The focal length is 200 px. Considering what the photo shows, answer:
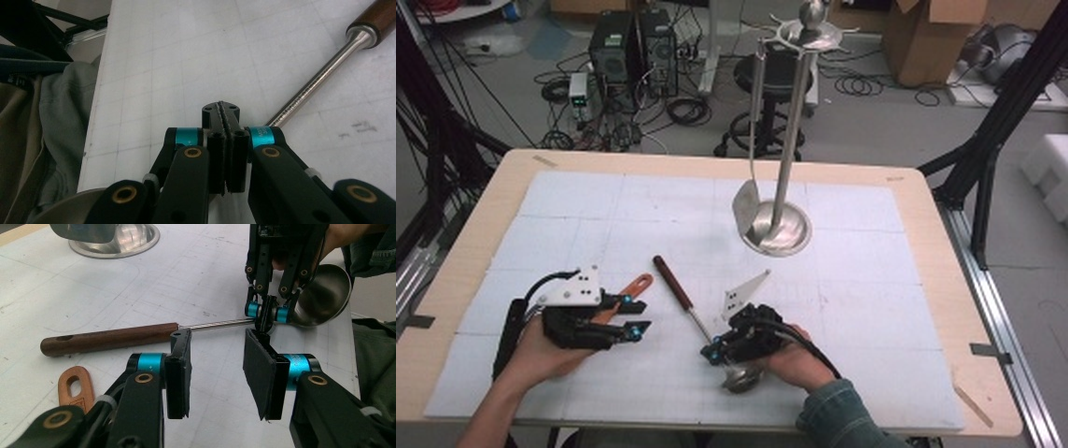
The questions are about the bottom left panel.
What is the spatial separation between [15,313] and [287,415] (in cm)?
29.4

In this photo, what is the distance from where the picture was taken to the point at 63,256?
0.298m

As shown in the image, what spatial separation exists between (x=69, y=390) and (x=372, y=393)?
34.0 cm

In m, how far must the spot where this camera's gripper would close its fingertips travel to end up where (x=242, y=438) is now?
0.085

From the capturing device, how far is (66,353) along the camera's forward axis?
7.17 inches

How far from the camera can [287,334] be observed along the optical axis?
0.727 ft

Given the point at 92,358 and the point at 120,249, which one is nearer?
the point at 92,358

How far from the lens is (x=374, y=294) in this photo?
1.300 metres

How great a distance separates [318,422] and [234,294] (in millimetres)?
221

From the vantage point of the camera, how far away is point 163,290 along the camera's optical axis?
0.260m

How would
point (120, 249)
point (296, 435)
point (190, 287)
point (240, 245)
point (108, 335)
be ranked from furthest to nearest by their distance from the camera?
point (240, 245), point (120, 249), point (190, 287), point (108, 335), point (296, 435)

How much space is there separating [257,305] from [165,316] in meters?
0.101

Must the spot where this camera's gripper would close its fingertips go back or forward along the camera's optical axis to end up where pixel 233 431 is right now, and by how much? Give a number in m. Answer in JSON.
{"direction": "forward", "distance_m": 0.042}

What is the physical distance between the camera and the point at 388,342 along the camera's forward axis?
292mm

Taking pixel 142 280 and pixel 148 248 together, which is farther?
pixel 148 248

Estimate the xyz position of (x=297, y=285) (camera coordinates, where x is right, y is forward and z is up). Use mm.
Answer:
(98, 197, 48)

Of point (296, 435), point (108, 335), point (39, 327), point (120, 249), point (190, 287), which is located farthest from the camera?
point (120, 249)

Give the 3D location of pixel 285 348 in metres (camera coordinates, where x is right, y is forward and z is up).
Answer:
(0.091, 0.209, -0.014)

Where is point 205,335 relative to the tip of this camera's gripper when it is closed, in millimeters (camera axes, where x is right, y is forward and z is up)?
(-1, 102, 6)

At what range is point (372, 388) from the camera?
26.4 cm

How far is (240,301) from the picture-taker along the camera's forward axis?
25.3 centimetres

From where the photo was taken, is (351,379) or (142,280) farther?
(142,280)

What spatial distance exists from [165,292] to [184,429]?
165mm

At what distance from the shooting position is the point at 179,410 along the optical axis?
0.250 ft

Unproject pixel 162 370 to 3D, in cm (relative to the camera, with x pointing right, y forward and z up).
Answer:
(-1.3, 7.7, -1.3)

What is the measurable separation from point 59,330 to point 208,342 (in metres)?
0.156

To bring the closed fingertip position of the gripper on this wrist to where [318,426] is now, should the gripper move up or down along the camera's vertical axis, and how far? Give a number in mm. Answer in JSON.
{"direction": "down", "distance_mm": 18}
